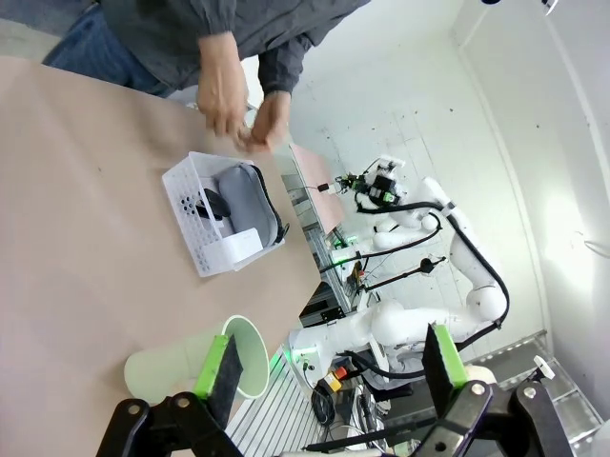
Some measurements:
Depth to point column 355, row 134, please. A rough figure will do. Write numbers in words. three hundred twenty-five centimetres
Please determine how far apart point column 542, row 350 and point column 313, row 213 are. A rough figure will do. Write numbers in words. two hundred ninety-four centimetres
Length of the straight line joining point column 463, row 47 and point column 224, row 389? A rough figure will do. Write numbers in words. three hundred thirty-nine centimetres
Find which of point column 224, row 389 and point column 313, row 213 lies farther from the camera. point column 313, row 213
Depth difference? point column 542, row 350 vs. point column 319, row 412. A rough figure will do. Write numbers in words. one hundred eighty-four centimetres
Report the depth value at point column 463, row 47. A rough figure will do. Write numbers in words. two hundred sixty-one centimetres
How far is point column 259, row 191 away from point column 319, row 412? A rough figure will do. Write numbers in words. eighty-two centimetres
